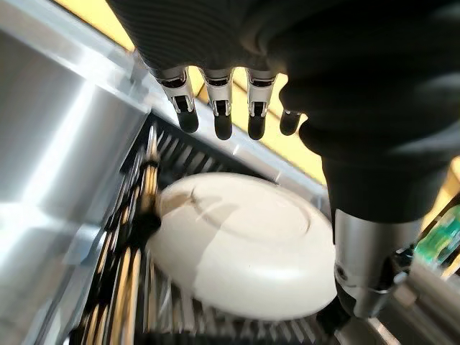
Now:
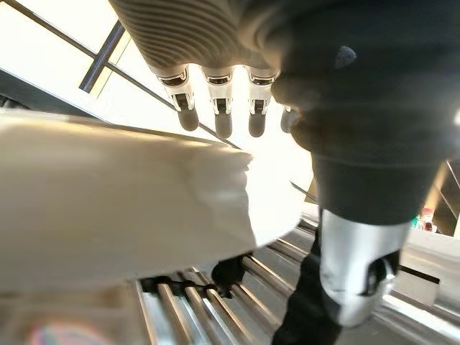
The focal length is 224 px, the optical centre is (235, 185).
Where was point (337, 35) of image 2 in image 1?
on the gripper
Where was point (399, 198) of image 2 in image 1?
on the gripper
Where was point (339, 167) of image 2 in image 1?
on the gripper
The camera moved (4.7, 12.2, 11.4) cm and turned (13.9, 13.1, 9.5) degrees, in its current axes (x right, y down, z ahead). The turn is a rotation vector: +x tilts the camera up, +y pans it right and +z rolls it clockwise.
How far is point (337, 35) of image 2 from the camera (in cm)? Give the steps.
Match in image 1: it moves with the camera, so can't triangulate
Depth ≈ 4.8 cm
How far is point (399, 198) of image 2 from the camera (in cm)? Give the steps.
Match in image 1: it moves with the camera, so can't triangulate
Depth ≈ 6.3 cm
